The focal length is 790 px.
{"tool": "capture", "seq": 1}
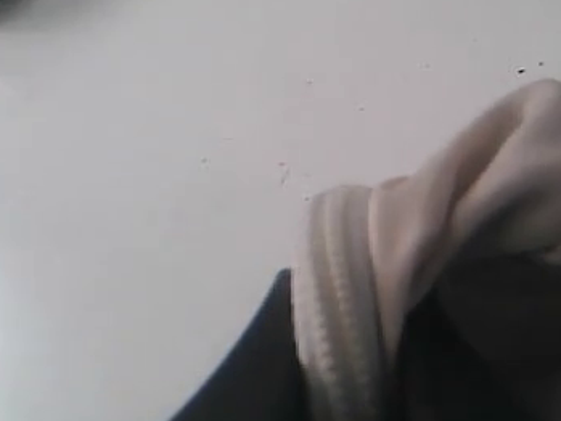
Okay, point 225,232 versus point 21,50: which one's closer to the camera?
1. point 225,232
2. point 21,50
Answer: 1
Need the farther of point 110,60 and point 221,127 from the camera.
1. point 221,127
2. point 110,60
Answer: 2
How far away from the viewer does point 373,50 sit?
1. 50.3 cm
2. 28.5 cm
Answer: 1
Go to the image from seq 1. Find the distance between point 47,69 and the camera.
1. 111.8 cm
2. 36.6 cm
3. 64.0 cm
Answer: 3
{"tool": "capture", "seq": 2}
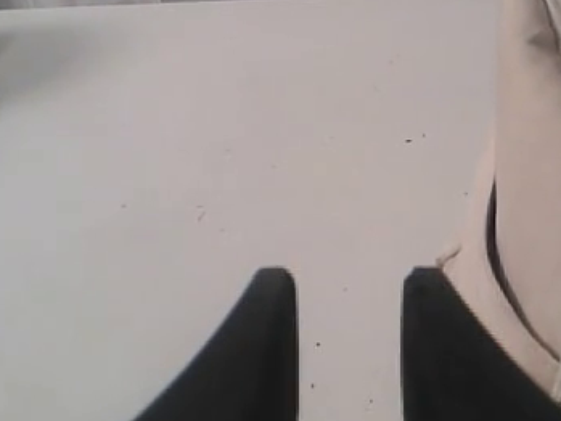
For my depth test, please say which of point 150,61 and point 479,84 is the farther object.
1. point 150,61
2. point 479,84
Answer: 1
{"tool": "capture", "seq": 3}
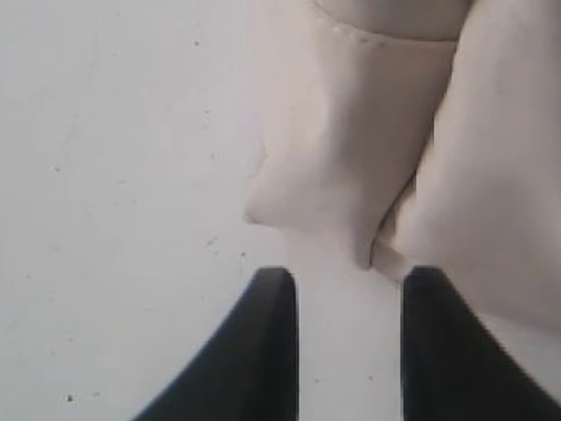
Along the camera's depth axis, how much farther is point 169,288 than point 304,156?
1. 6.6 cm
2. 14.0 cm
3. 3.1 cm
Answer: 1
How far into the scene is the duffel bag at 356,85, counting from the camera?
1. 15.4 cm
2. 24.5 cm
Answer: 1
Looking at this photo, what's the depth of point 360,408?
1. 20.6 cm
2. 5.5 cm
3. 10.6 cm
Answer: 1
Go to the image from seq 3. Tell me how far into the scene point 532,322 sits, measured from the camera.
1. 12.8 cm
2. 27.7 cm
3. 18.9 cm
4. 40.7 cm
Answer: 3
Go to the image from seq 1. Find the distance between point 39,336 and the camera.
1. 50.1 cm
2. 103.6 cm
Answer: 1
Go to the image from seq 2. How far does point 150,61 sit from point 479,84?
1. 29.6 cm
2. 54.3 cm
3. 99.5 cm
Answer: 1
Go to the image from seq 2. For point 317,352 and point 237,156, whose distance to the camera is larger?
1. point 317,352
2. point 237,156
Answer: 2
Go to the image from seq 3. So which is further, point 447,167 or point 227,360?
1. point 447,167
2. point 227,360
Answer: 1
